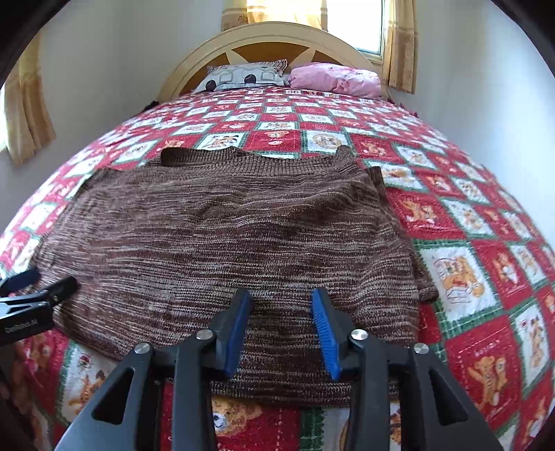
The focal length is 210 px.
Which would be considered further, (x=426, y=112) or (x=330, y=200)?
(x=426, y=112)

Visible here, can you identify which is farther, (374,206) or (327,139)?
(327,139)

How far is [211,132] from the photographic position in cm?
38.0

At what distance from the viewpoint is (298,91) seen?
0.878 metres

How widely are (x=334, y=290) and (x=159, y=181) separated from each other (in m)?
0.239

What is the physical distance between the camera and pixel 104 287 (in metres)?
0.129

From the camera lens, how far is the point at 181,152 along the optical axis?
0.279 m

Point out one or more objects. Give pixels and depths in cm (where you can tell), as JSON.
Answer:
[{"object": "grey patterned pillow", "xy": [242, 76], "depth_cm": 105.3}, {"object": "curved cream headboard", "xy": [271, 35]}, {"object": "pink pillow", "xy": [336, 80], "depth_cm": 95.5}]

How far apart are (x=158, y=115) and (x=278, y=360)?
3.126 ft

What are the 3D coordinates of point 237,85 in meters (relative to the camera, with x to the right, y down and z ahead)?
(-0.268, -0.963, 1.072)

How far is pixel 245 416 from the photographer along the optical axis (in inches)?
3.09

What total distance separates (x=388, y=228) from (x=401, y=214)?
0.210ft

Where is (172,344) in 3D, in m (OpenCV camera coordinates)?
(-0.063, 0.062, 0.102)

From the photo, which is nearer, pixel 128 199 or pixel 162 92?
pixel 128 199

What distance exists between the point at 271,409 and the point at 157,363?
2.44 inches

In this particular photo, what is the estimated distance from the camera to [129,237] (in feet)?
0.514

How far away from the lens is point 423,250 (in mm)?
158

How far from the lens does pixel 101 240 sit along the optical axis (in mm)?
164
